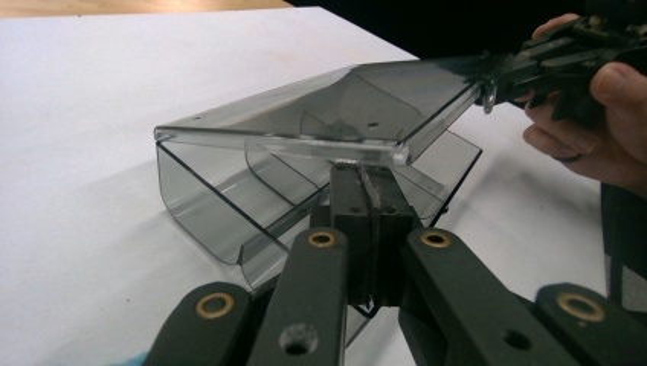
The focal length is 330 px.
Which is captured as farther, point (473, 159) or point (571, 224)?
point (473, 159)

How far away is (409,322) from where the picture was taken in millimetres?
75

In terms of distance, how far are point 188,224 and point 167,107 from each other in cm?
12.1

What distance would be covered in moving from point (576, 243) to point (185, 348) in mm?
316

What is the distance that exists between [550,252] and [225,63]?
0.33 metres

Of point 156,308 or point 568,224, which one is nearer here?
point 156,308

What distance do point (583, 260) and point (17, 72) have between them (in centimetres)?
44.1

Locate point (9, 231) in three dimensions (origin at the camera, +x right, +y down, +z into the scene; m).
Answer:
(-0.142, 0.022, 0.149)

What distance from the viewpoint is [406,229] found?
0.261 feet

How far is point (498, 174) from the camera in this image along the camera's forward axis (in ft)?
1.05

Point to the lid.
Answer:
[336,107]

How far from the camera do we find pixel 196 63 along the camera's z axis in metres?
0.32

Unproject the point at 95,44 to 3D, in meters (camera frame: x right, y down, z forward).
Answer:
(-0.203, -0.123, 0.292)

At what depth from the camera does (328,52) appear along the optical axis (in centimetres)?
44.5

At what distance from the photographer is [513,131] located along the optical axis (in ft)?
1.37

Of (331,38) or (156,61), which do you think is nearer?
(156,61)

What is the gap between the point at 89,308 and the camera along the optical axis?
13.5 centimetres

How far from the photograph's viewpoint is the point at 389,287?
0.08 meters
